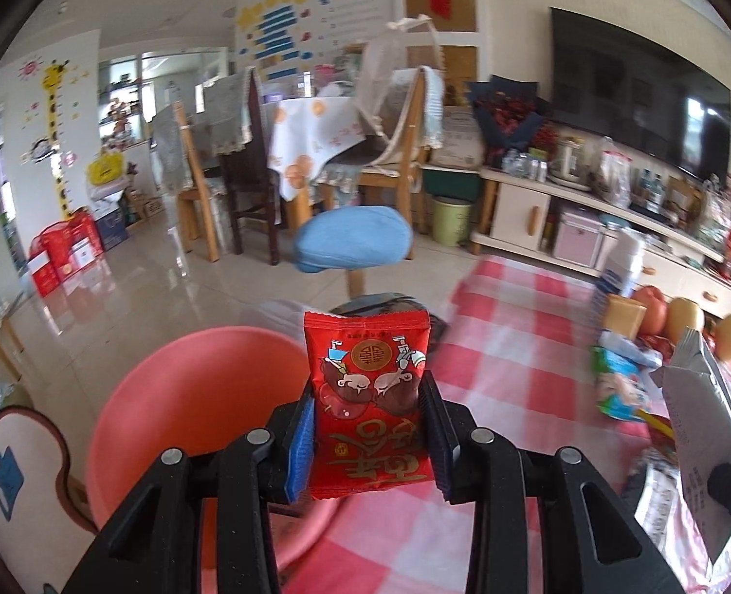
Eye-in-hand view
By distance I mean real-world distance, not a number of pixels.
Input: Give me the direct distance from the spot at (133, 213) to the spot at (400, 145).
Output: roughly 109.9 inches
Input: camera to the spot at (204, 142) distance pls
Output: roughly 48.0 inches
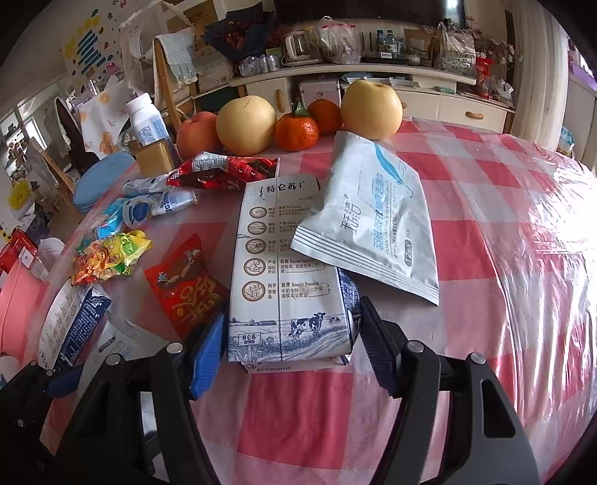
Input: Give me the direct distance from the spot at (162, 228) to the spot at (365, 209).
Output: roughly 8.0 inches
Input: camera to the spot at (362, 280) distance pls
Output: roughly 5.5 inches
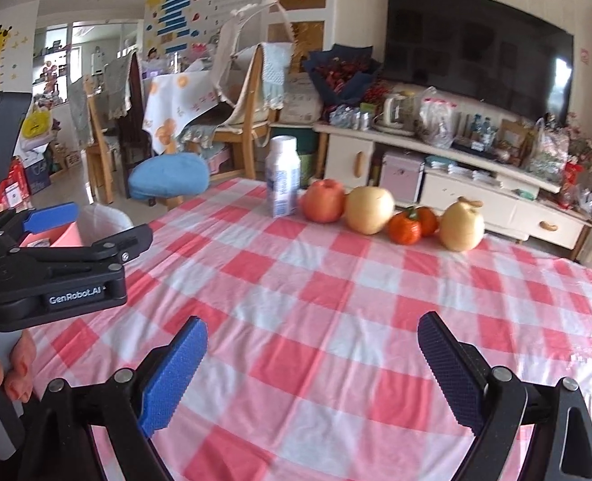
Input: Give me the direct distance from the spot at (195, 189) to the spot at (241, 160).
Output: roughly 50.6 inches
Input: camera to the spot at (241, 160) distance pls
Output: roughly 79.7 inches
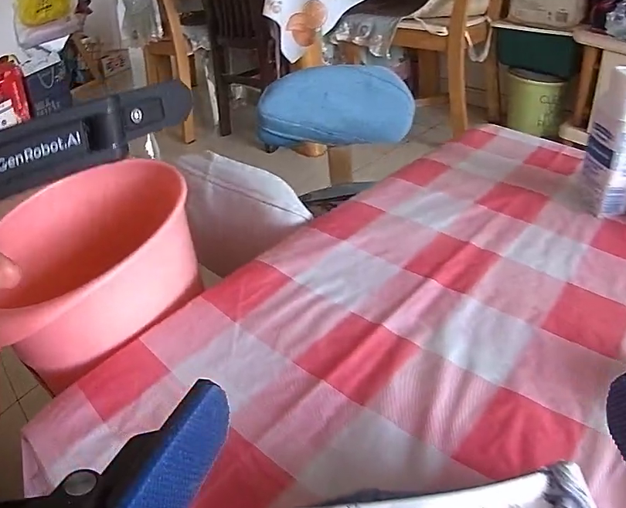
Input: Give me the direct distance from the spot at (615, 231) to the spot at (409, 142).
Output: roughly 51.9 inches
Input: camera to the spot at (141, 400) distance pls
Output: roughly 10.7 inches
